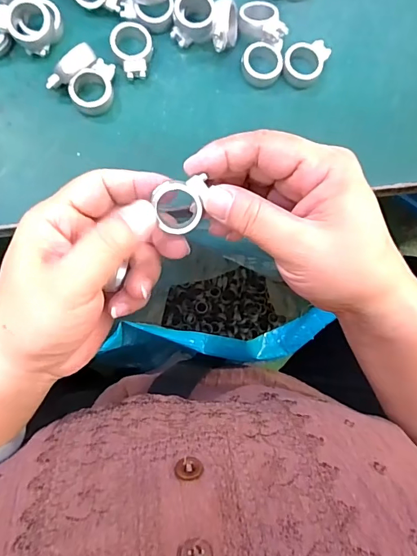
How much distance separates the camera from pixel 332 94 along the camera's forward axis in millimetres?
292

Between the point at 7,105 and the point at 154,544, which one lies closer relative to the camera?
the point at 154,544

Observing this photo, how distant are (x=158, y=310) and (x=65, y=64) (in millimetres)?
563

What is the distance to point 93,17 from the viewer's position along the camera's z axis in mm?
290

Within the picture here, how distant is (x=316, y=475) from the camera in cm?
19.4

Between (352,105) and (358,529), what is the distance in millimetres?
253

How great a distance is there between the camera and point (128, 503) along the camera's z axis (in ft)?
0.599

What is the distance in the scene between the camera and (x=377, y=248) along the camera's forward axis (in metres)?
0.204

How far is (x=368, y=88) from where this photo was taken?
0.295m

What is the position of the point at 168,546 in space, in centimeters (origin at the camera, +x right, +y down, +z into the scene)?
(-1.7, 11.1, 17.4)

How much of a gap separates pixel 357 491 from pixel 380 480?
1.4cm

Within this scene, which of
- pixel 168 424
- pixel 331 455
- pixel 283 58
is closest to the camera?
pixel 331 455

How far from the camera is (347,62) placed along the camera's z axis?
0.973ft

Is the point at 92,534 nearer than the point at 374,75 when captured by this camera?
Yes

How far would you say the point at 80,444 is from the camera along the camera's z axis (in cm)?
21.7

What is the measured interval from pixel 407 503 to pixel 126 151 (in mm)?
247

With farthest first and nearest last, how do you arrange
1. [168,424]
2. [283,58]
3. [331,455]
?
[283,58]
[168,424]
[331,455]

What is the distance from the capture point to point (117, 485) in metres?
0.191

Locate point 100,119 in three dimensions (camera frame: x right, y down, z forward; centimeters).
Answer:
(-6.8, -10.0, 28.2)

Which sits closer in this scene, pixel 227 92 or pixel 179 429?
pixel 179 429

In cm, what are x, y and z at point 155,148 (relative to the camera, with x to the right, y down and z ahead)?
(-3.4, -8.2, 28.1)

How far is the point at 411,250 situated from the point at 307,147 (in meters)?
0.946

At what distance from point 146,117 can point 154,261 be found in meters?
0.104
